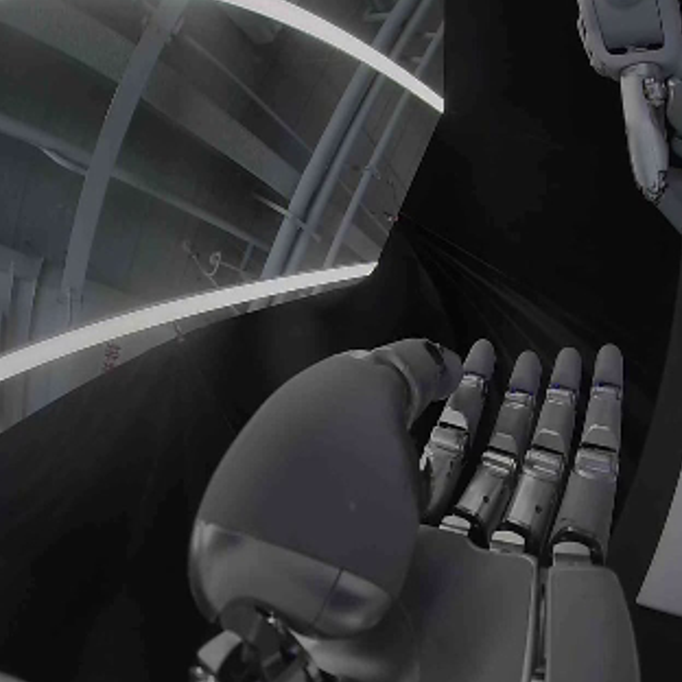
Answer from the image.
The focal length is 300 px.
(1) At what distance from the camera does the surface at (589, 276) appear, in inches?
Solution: It's roughly 33.9 inches from the lens.
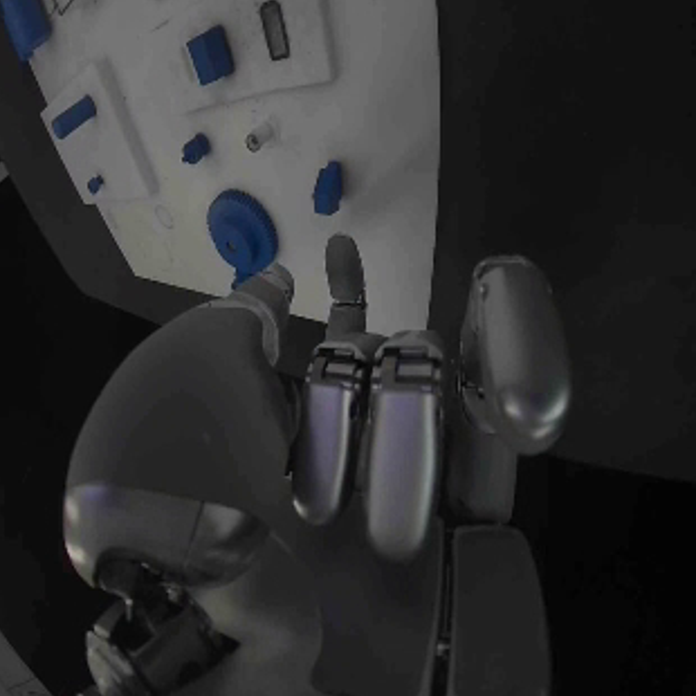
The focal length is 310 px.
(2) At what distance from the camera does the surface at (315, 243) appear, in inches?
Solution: It's roughly 8.4 inches from the lens.
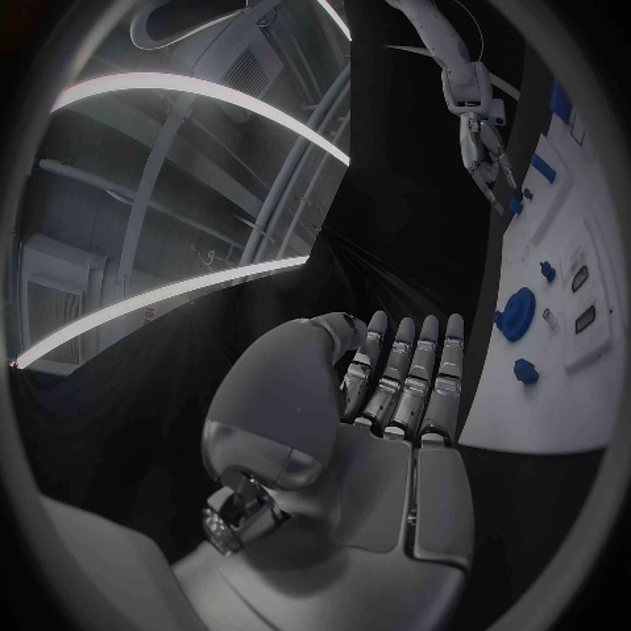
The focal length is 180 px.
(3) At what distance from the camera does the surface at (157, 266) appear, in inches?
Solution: It's roughly 69.3 inches from the lens.
